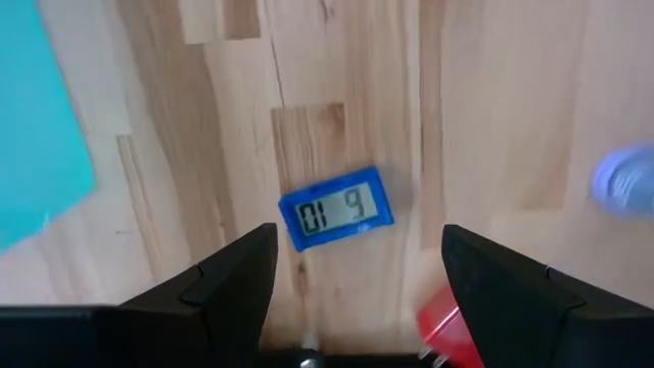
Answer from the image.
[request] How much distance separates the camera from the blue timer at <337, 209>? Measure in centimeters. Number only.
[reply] 20
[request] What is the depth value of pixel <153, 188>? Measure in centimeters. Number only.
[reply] 22
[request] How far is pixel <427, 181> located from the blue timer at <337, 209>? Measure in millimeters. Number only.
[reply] 60
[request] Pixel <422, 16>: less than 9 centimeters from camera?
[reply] no
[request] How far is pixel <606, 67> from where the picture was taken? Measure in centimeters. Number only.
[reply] 19
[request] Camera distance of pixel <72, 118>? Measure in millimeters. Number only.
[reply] 204
